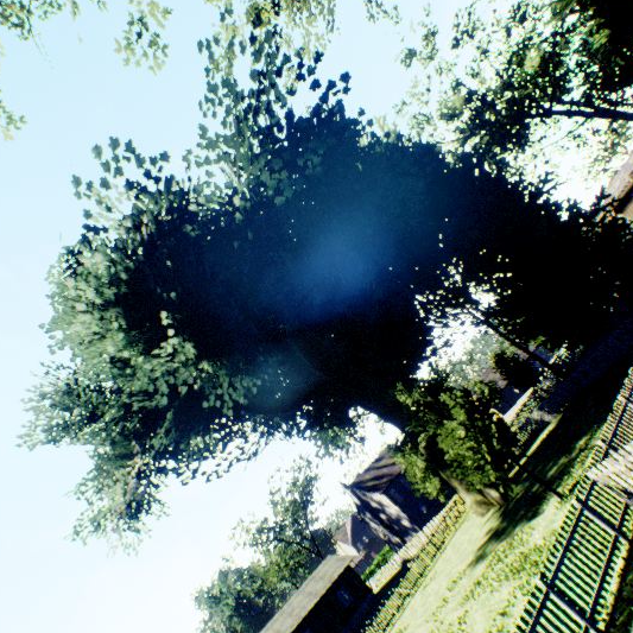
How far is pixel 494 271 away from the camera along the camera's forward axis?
29184 millimetres

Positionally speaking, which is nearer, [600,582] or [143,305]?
[600,582]

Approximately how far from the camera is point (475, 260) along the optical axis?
93.8 ft

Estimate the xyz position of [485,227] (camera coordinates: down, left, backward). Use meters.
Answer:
(-6.45, -12.21, -28.37)

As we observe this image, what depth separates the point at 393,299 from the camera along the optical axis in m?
28.0

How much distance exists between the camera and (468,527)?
2614cm

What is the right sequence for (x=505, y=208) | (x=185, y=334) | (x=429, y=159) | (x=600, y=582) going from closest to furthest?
(x=600, y=582)
(x=185, y=334)
(x=505, y=208)
(x=429, y=159)

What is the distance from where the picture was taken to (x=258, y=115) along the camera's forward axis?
15829 mm

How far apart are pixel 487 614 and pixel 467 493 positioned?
42.4 ft

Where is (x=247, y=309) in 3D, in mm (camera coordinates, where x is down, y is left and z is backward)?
(-444, 4564, -24711)

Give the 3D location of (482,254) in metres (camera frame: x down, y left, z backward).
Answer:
(-4.35, -11.72, -27.56)

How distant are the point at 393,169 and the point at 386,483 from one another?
41.4 m

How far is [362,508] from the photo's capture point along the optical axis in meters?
56.1

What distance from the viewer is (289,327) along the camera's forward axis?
80.7 feet

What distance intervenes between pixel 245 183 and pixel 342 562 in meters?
39.9

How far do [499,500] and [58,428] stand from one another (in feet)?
97.1

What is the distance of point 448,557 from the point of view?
24.8m

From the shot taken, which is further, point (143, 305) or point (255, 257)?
point (143, 305)

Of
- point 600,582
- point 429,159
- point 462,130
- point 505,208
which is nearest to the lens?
point 600,582

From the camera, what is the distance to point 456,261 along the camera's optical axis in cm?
2864

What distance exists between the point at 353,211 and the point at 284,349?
15.0 metres

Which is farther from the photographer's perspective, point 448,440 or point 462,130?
point 462,130

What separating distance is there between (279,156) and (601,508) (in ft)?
63.1
